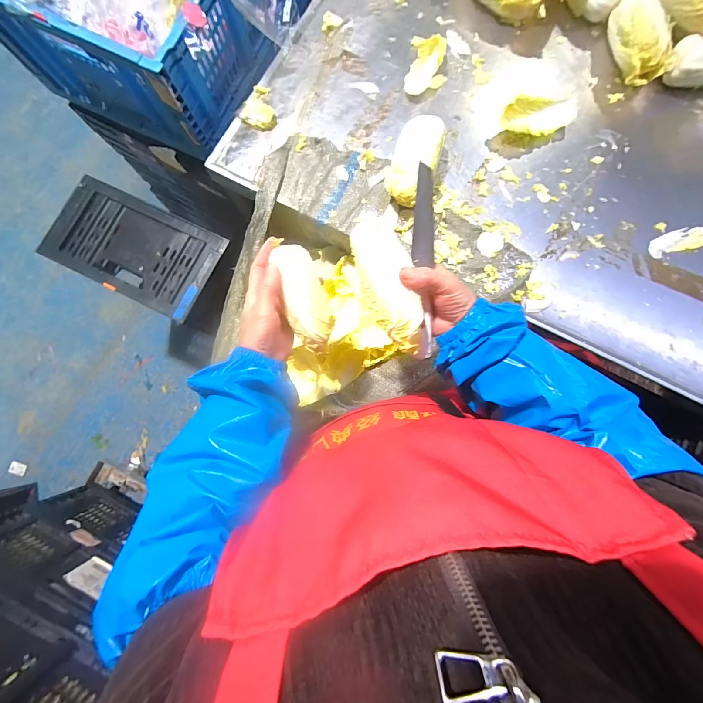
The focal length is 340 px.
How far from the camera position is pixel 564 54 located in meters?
0.58

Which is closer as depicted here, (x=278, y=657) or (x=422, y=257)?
(x=278, y=657)

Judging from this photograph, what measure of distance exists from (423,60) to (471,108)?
0.382ft

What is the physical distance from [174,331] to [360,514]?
1.33 metres

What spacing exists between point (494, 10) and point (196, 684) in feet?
2.99

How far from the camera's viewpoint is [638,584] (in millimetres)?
159

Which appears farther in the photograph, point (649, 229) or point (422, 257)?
point (649, 229)

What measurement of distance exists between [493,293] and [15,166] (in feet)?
5.93

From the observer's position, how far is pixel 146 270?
2.554ft

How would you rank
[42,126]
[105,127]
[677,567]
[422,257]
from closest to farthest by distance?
[677,567] → [422,257] → [105,127] → [42,126]

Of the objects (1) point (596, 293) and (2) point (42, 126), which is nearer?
(1) point (596, 293)

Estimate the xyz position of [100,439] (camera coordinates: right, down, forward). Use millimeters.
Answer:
(-944, 324, 1301)

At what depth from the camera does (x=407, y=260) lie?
1.197ft

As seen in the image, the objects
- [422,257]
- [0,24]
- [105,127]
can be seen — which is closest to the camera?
[422,257]

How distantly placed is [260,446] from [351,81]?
63.1 centimetres

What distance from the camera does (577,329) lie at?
1.745 ft

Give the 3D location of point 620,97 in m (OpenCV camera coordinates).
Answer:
(0.462, -0.437, 0.565)

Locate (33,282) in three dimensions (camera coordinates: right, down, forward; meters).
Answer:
(-1.254, -0.277, 1.346)

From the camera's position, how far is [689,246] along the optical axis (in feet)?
1.74

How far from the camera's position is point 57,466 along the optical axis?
50.53 inches

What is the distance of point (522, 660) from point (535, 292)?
516mm

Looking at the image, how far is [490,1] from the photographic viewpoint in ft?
1.86

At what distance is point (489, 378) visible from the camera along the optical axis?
0.35 meters
